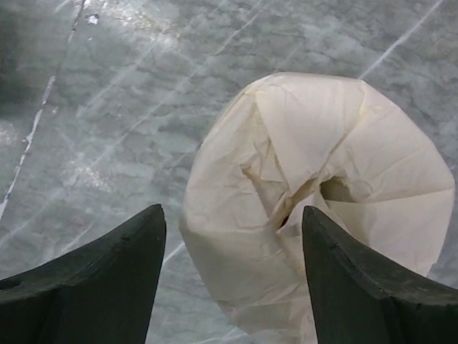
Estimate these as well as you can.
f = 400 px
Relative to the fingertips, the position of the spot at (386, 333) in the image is lower.
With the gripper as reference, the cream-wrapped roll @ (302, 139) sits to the right.
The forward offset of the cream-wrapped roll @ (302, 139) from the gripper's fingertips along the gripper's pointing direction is 0.022 m.
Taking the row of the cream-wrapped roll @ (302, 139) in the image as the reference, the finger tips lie below it.
